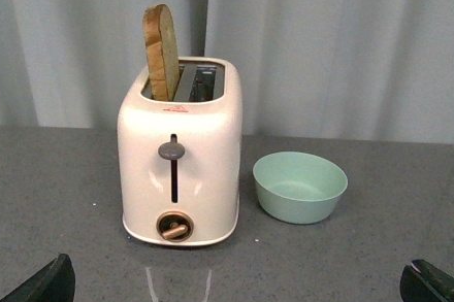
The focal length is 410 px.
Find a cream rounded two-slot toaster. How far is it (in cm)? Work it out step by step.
Pixel: (179, 145)
Opposite edges: (119, 152), (239, 152)
Size in pixels = 239 - 119 = 120 px
Real size ≈ 12.0 cm
Distance = focal length * real size / size in pixels = 410 * 12.0 / 120 = 41.0 cm
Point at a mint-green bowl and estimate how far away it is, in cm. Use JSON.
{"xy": [299, 187], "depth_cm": 57.1}
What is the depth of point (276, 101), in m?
0.70
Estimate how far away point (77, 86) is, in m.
0.69
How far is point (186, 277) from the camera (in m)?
0.43
